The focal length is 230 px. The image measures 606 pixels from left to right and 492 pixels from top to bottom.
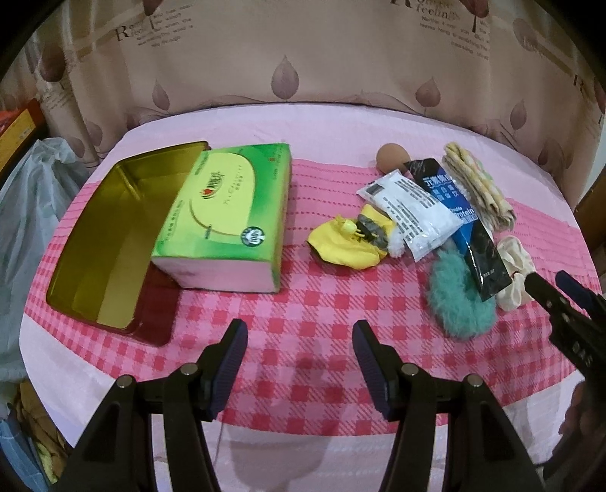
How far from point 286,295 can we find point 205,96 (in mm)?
456

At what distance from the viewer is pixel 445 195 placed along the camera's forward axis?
0.20 metres

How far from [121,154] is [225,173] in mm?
397

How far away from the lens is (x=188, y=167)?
277 mm

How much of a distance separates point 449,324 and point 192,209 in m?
0.23

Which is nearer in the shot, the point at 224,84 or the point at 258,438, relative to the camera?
the point at 258,438

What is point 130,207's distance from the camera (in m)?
0.27

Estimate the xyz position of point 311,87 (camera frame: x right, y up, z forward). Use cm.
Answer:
(2.3, 32.4, 34.9)

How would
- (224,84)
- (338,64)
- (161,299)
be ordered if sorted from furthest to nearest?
1. (224,84)
2. (338,64)
3. (161,299)

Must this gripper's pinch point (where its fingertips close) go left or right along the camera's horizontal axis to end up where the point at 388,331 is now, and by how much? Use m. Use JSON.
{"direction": "right", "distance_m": 0.074}

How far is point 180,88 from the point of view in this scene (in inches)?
13.71

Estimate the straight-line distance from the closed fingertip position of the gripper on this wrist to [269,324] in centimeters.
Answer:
6.0

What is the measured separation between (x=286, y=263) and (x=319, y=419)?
136mm

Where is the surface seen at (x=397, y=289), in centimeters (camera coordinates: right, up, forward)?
(8.8, -2.7, 19.4)

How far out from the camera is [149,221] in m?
0.25

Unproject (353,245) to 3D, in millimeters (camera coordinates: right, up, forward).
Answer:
(46, 12, 192)

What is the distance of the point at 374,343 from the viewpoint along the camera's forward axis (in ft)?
0.31

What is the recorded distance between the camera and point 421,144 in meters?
0.31

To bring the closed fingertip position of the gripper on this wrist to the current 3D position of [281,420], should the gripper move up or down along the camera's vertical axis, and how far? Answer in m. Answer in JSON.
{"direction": "down", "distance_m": 0.086}

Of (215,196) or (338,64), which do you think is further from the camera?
(338,64)

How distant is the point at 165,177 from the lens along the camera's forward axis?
0.934 ft

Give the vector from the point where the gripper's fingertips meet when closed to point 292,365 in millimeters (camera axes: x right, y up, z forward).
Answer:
(-5, -47, 35)

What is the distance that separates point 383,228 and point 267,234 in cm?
10.5

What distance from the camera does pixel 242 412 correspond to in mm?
146

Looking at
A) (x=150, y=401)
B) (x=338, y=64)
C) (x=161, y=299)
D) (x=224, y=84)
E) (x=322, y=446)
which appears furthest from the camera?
(x=224, y=84)

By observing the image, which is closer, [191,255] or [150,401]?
[150,401]

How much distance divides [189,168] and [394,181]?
26.5 centimetres
